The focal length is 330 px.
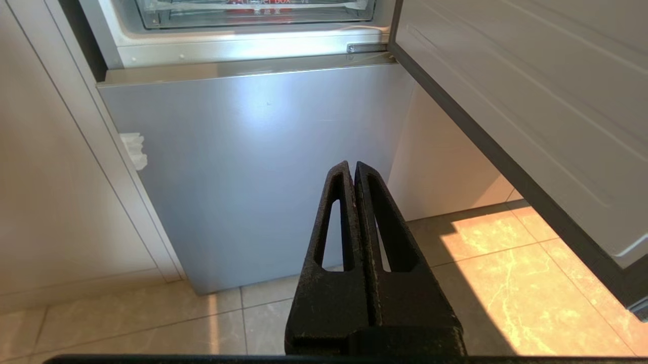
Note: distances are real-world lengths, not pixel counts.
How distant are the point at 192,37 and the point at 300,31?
0.209 m

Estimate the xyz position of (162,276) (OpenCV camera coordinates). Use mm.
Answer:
(-544, 317, 1112)

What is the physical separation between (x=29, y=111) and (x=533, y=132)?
2.812 feet

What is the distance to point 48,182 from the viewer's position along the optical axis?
755mm

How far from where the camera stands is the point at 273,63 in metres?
0.657

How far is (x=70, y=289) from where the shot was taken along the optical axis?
1051 millimetres

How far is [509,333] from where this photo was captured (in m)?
1.120

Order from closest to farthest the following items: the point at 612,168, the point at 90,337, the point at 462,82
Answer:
the point at 612,168, the point at 462,82, the point at 90,337

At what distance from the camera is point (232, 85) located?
0.624m

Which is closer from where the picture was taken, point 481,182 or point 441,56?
point 441,56

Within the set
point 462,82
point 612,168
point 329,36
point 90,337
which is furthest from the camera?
point 90,337

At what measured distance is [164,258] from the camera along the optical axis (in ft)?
3.415

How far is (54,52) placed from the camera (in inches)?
22.81

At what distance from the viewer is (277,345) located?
1.032 meters

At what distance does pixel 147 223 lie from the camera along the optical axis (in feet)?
3.029

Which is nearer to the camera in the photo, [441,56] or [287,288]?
[441,56]

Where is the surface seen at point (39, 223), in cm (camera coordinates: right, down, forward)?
(-71.7, 10.4, 83.0)

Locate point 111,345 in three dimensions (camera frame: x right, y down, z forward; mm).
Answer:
(-658, 505, 1016)

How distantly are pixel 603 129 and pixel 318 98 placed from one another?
49.6 centimetres

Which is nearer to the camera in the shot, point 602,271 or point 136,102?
point 602,271

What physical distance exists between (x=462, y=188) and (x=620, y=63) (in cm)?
101.3

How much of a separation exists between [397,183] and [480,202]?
480 mm

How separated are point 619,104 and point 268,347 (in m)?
1.047
